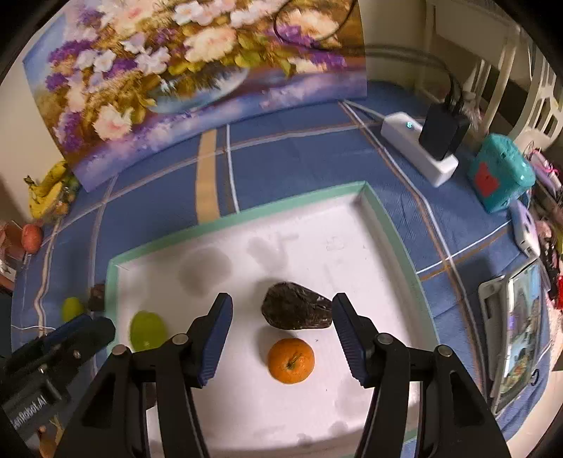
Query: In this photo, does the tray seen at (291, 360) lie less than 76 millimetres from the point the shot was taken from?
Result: No
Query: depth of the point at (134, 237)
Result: Its depth is about 228 millimetres.
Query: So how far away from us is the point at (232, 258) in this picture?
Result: 202 millimetres, roughly.
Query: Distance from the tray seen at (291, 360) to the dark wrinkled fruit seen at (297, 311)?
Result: Best guess: 36 millimetres.
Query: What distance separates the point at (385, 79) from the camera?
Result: The camera is 340 millimetres from the point at (385, 79).
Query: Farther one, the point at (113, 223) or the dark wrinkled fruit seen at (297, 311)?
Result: The point at (113, 223) is further away.
